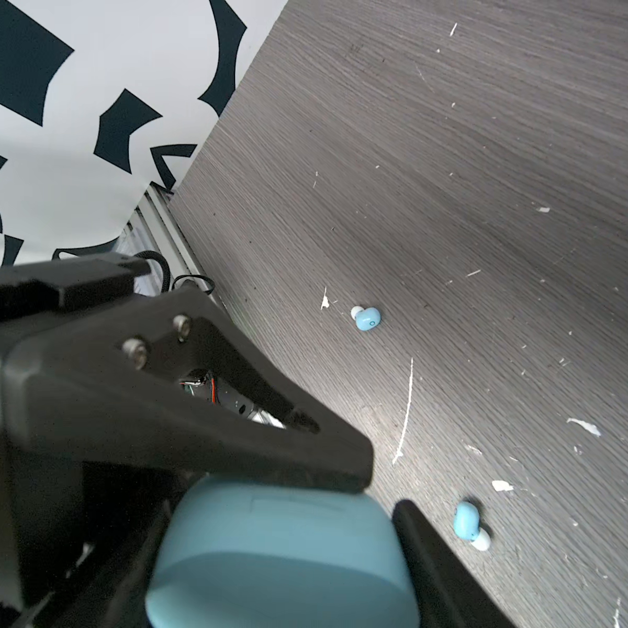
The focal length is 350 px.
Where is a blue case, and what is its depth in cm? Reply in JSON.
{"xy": [282, 570], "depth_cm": 7.4}
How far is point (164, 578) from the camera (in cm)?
7.6
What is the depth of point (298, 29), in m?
0.431
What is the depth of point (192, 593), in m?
0.076
